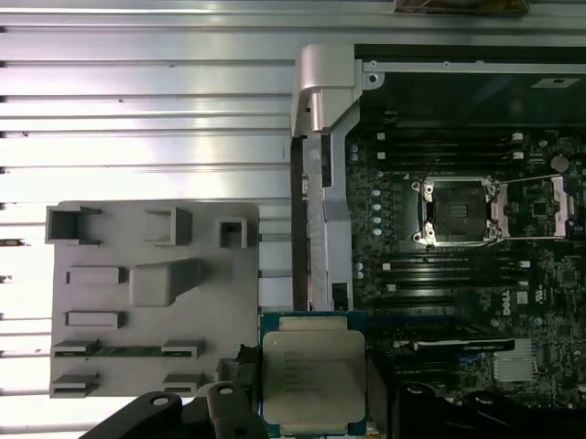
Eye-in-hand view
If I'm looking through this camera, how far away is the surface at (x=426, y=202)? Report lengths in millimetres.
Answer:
387 mm
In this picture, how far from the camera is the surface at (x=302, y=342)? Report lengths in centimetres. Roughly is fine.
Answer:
15 cm
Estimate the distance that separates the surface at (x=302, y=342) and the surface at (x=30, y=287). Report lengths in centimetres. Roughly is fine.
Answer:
38 cm
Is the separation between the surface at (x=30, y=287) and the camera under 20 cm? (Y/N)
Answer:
N
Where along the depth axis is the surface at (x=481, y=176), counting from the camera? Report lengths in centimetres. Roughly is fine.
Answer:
39 cm
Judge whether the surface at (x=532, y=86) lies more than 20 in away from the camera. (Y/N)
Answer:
N
